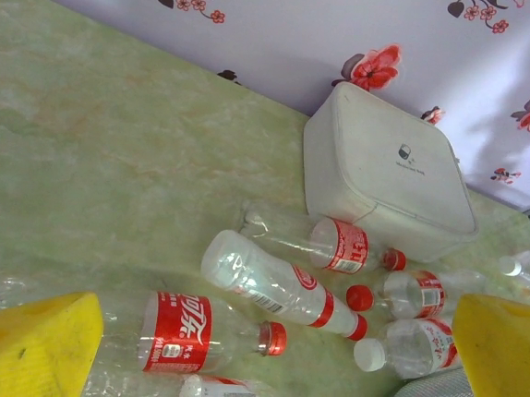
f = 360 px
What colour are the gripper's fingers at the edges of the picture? Yellow
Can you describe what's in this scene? Several clear plastic bottles, along with a whitish one, lie on their sides on a mottled green surface, many with red labels. A white case with rounded corners sits behind them, against a pale backdrop with a red floral pattern. Two yellow gripper fingers show at the lower left and right.
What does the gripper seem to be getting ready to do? It seems to be about to pick up or sort the plastic bottles lying on the surface.
camera to the capped bottle located at [286, 284] distance pls
Report lengths in cm. 36.6cm.
How wide is the capped bottle located at [286, 284], so I know how far to open the claw? Report lengths in cm. 5.3cm.
